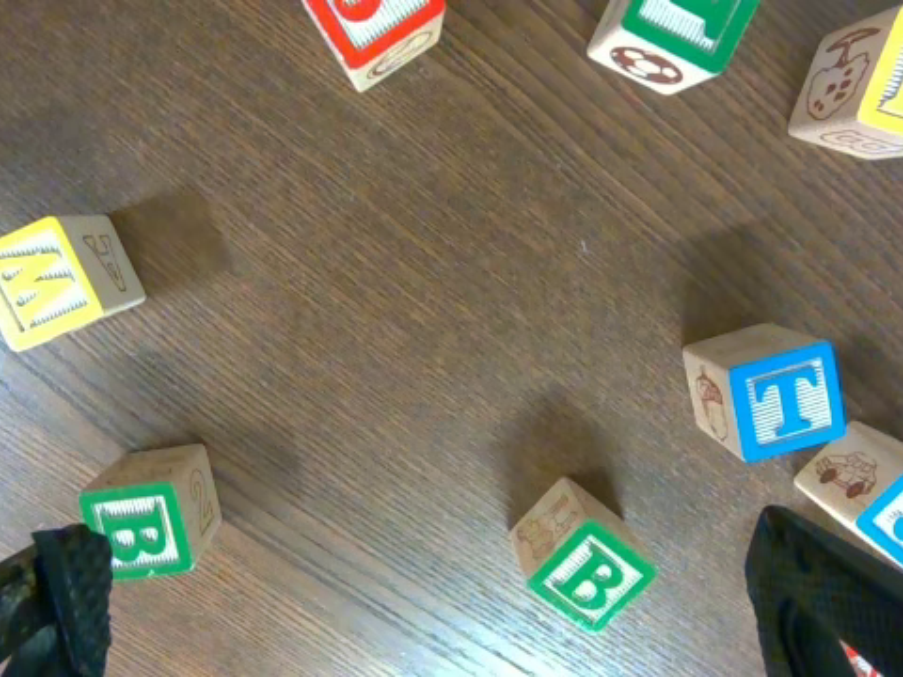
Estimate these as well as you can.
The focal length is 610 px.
In the direction the fingers point, how far is the blue-printed cube at (762, 378) ahead of the jaws? In inches, please. Roughly is fine. Leave out the unit.
3
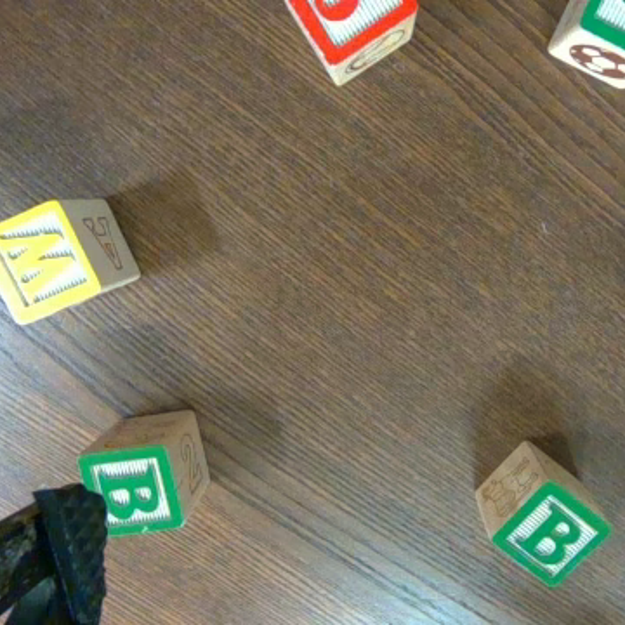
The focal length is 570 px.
In the direction the fingers point, how far is the green-faced block at (546, 523) ahead of the jaws? In inches, please. Roughly is fine. Leave out the unit.
3
